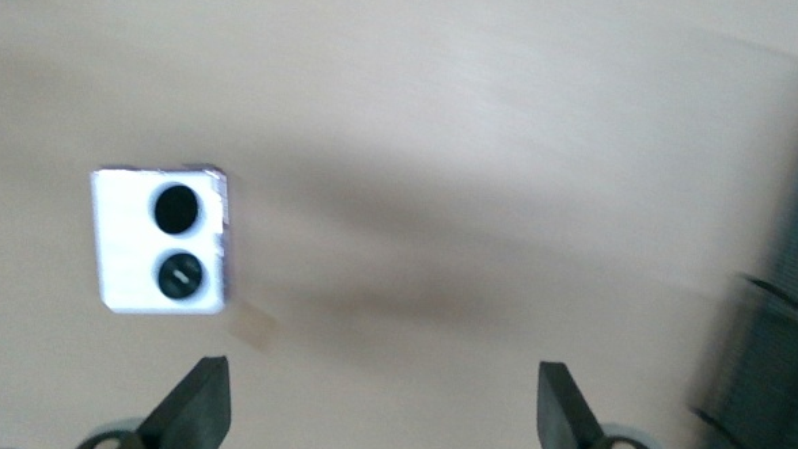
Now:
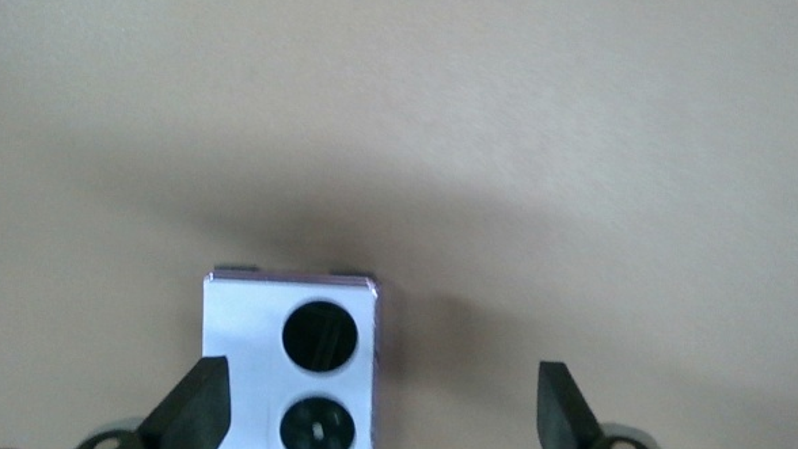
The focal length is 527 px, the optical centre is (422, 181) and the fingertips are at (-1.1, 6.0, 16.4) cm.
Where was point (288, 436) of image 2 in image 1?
[160, 280]
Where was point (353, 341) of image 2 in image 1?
[201, 212]
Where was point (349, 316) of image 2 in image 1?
[197, 194]
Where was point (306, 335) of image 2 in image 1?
[169, 208]
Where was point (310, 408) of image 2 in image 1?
[174, 261]
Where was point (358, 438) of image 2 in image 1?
[211, 281]
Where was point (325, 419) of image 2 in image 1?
[184, 267]
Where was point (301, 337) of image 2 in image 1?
[166, 209]
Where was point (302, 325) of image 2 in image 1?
[164, 202]
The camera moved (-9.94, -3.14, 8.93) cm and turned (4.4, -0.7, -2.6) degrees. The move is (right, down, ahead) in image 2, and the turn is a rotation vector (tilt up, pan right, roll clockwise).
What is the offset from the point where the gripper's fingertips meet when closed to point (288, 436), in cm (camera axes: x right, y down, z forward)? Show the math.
Match in image 1: (160, 280)
Lens distortion: small
With the camera's turn undone = (160, 280) rotated by (-4.4, 0.7, 2.6) degrees = (159, 310)
Parallax in x = 159 - 288 = -129 px
Pixels from centre = 159 - 422 = -263 px
Depth = (focal length × move right - pixels from centre × move ahead) / parallax = (527 × (-9.94) - (-263) × 8.93) / (-129) = (-5238.38 - (-2348.59)) / (-129) = -2889.79 / (-129) = 22.4 cm
Right of the camera = (x - centre x) × depth / focal length = (288 - 422) × 22.4 / 527 = -5.7 cm
Down from the camera = (y - centre y) × depth / focal length = (436 - 181) × 22.4 / 527 = 10.8 cm
Offset = (right, down, depth) - fingertips = (-5.7, 10.8, 22.4) - (-1.1, 6.0, 16.4) = (-4.6, 4.8, 6.0) cm
Between the fingers? no
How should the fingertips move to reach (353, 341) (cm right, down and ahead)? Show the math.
Match in image 1: (201, 212)
Lens distortion: small
With the camera's turn undone = (201, 212) rotated by (-4.4, 0.7, 2.6) degrees = (205, 243)
Parallax in x = 205 - 353 = -148 px
Pixels from centre = 205 - 422 = -217 px
Depth = (focal length × move right - pixels from centre × move ahead) / parallax = (527 × (-9.94) - (-217) × 8.93) / (-148) = (-5238.38 - (-1937.81)) / (-148) = -3300.57 / (-148) = 22.3 cm
Right of the camera = (x - centre x) × depth / focal length = (353 - 422) × 22.3 / 527 = -2.9 cm
Down from the camera = (y - centre y) × depth / focal length = (341 - 181) × 22.3 / 527 = 6.8 cm
Offset = (right, down, depth) - fingertips = (-2.9, 6.8, 22.3) - (-1.1, 6.0, 16.4) = (-1.8, 0.8, 5.9) cm
Between the fingers? no
